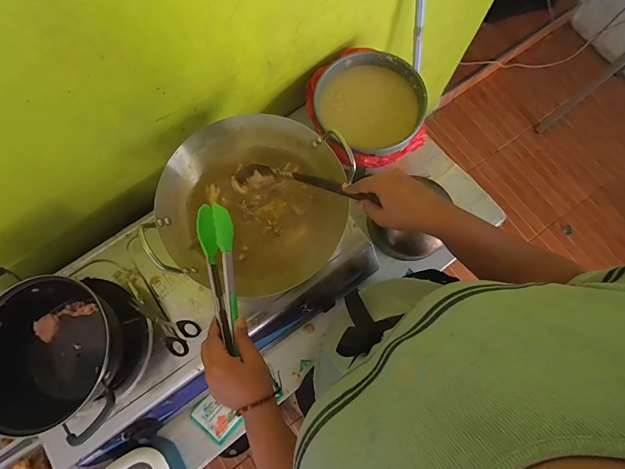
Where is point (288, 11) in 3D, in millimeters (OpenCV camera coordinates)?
(-41, -390, 595)

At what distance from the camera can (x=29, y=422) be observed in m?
0.56

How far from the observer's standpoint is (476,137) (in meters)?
1.50

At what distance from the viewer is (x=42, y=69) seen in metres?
0.44

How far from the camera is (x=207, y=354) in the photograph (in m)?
0.45

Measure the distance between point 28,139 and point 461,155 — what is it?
4.855 feet

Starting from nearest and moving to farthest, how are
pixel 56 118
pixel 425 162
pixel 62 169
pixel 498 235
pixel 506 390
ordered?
pixel 506 390, pixel 498 235, pixel 56 118, pixel 62 169, pixel 425 162

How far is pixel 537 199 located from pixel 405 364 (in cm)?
146.4

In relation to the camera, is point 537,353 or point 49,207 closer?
point 537,353

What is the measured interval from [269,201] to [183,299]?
0.25 metres

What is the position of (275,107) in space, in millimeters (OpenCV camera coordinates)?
(-112, -388, 1036)

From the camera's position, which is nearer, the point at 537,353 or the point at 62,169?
the point at 537,353

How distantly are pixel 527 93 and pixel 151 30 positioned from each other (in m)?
1.60

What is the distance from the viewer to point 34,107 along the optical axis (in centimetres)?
47.0

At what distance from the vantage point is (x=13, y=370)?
0.58 meters

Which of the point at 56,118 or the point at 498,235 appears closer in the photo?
the point at 498,235

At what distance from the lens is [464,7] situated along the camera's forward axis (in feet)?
3.14

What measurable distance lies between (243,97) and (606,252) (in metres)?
1.47

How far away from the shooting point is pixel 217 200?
65.1 centimetres

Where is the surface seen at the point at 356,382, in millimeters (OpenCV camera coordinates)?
(38, 128, 293)

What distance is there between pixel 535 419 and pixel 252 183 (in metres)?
0.54

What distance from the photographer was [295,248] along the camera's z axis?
2.081 feet

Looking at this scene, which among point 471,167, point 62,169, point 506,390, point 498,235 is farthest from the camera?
point 471,167
